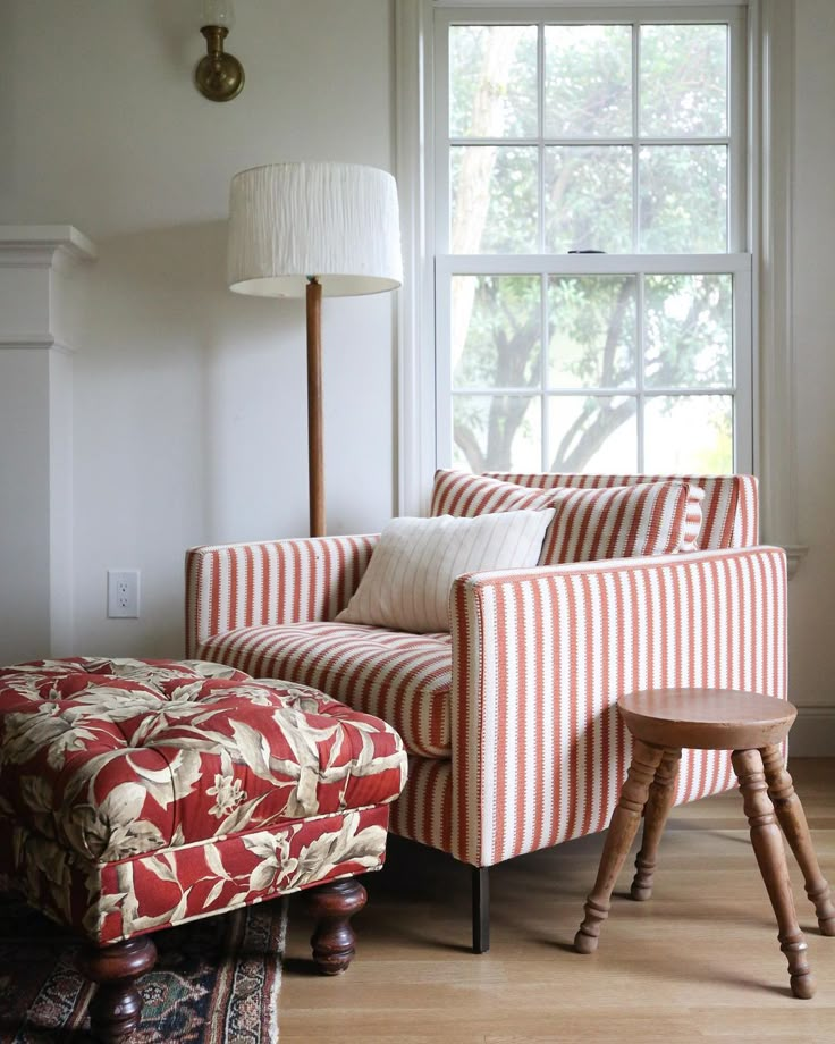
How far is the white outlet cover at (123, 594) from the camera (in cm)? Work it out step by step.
Endpoints: (123, 570), (123, 619)
Physical size ≈ 13.4 cm
Size in pixels = 619 − 570 = 49 px
Focal length ≈ 1100 px
Depth = focal length × physical size / size in pixels = 1100 × 13.4 / 49 = 300.8 cm
